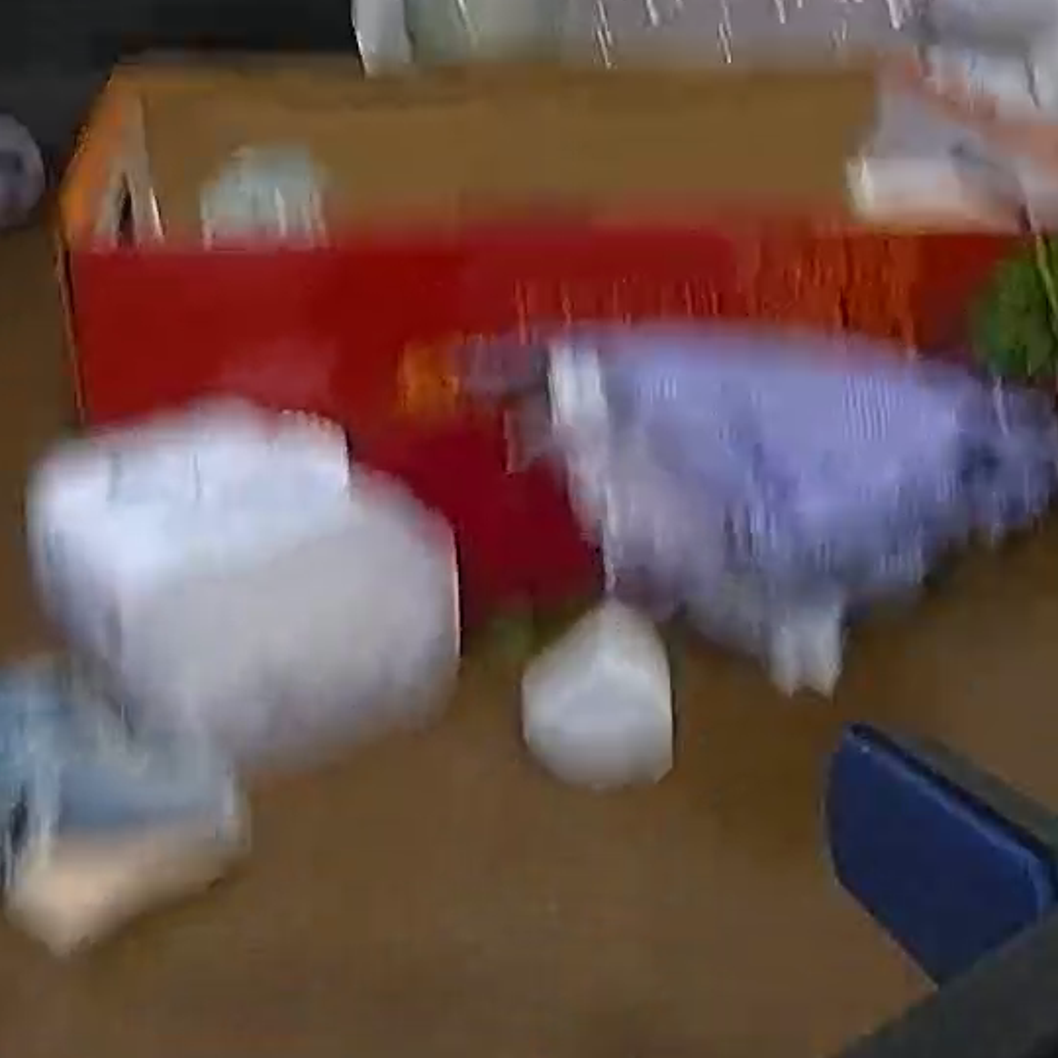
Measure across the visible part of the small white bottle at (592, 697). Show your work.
Physical span ~ 3.0 cm
Endpoints: (522, 705), (672, 689)
Span in pixels = sqrt((672 - 522)**2 + (705 - 689)**2) = 151 px
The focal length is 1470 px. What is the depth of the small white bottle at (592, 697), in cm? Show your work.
Distance from the camera = focal length * physical span / span in pixels = 1470 * 3.0 / 151 = 29.2 cm
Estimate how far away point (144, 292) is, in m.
0.383
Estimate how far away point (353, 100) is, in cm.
59.4
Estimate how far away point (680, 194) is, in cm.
61.8
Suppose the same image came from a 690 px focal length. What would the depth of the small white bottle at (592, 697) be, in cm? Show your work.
Distance from the camera = focal length * physical span / span in pixels = 690 * 3.0 / 151 = 13.7 cm
